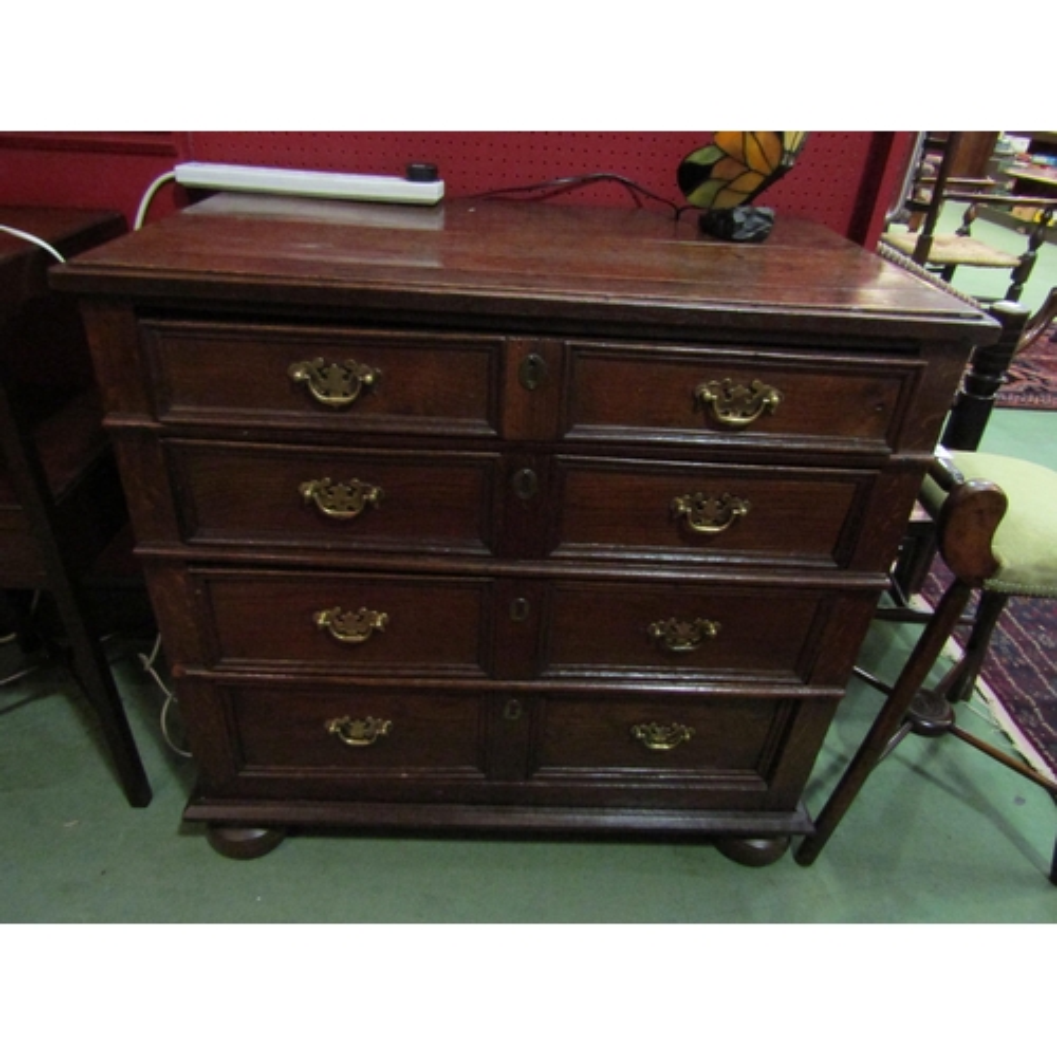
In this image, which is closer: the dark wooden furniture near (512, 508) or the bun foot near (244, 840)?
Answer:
dark wooden furniture
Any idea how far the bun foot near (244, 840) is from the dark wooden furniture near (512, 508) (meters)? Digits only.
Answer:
0.65
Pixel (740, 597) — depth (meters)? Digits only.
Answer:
1.19
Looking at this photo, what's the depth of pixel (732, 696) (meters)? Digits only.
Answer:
1.26
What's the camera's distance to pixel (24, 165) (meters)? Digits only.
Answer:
1.41
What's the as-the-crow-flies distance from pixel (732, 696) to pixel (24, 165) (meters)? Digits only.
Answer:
1.27
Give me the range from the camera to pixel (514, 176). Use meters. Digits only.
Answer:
1.41
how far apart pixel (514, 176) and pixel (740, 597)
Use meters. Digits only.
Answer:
0.70
